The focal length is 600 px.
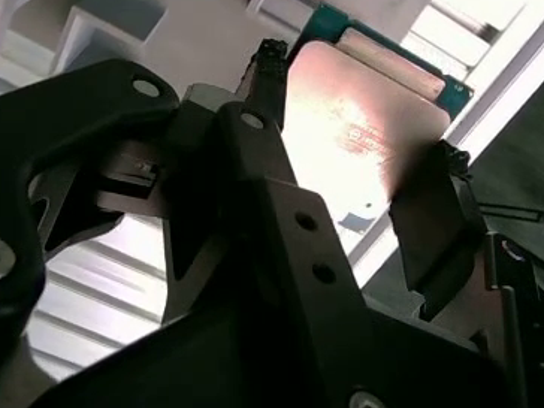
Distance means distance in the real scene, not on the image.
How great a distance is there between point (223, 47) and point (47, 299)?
231mm

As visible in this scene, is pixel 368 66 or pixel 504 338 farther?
pixel 368 66

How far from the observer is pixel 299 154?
5.78 inches

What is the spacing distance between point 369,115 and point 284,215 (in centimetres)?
6.5

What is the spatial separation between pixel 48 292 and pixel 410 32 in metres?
0.293

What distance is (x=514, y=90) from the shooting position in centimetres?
30.5

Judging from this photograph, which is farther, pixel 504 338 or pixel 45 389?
pixel 504 338

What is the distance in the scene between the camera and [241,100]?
0.118 metres

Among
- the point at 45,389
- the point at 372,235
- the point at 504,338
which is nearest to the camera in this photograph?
the point at 45,389

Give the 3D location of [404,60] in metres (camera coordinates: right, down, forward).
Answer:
(0.032, -0.034, 0.139)

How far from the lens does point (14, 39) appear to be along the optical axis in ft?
1.014

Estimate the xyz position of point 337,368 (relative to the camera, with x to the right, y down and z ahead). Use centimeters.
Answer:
(0.7, 1.8, 6.7)

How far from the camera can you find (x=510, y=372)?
8.2cm

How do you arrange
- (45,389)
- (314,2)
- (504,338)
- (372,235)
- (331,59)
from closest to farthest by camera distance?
(45,389) → (504,338) → (331,59) → (314,2) → (372,235)

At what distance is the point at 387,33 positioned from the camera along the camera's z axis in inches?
11.22

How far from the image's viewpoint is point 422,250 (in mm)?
136

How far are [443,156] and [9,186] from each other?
3.95 inches

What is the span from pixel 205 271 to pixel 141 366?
0.029 meters

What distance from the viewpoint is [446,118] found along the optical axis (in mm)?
143

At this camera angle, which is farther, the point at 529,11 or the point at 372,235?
the point at 372,235

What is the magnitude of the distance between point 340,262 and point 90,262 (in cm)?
34.1

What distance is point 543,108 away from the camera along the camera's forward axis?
121.4 centimetres

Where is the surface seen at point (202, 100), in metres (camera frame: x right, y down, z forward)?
(-0.014, -0.020, 0.118)
